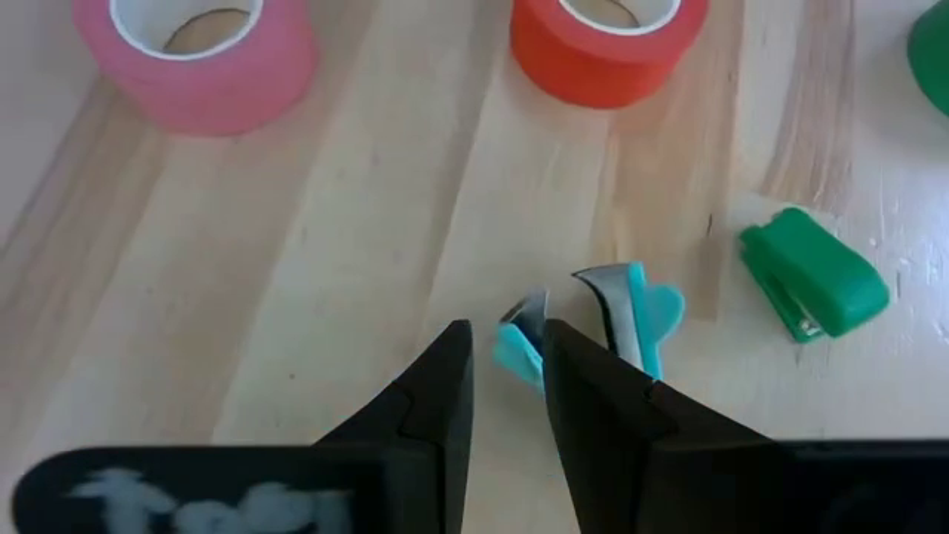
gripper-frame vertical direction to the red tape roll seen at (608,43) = Up
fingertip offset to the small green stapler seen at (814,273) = Right: 8.4 cm, up: 0.7 cm, forward: 2.9 cm
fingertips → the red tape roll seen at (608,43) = 9.3 cm
